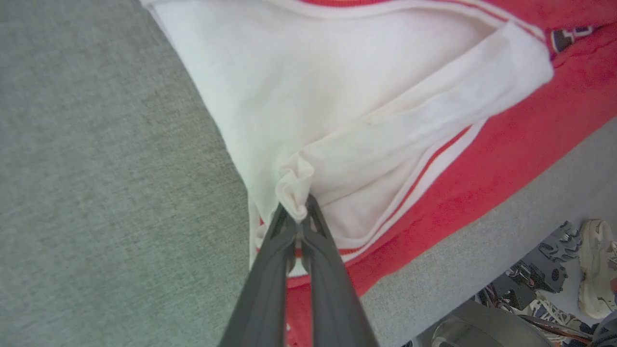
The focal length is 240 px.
white sleeve position in the image: (x=313, y=96)
